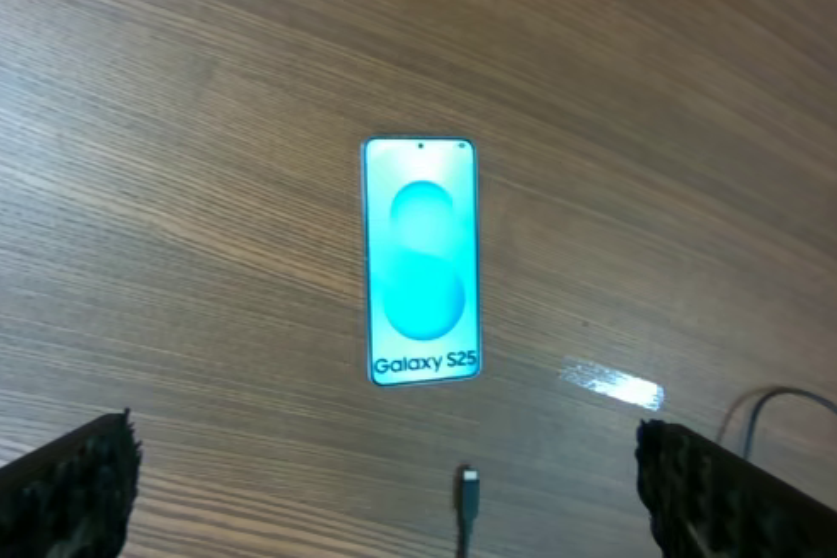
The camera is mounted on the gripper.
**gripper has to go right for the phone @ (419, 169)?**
Yes.

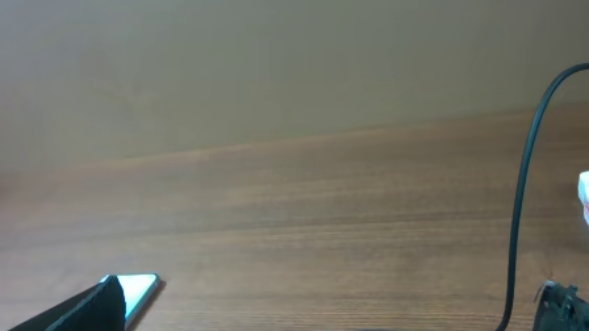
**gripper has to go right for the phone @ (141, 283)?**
No.

